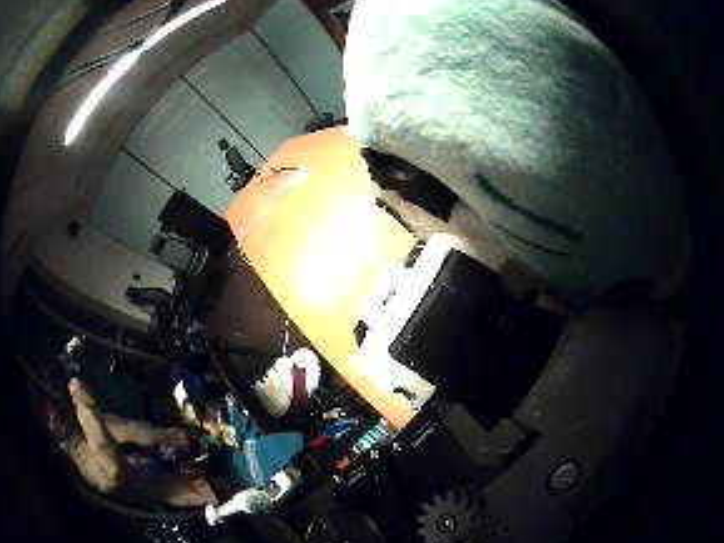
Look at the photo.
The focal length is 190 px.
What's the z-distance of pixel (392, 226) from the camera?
about 711 millimeters
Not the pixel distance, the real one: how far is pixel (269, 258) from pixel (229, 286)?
about 2162 millimeters
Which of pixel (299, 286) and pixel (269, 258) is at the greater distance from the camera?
pixel (269, 258)
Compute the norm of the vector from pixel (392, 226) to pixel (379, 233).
about 56 millimeters
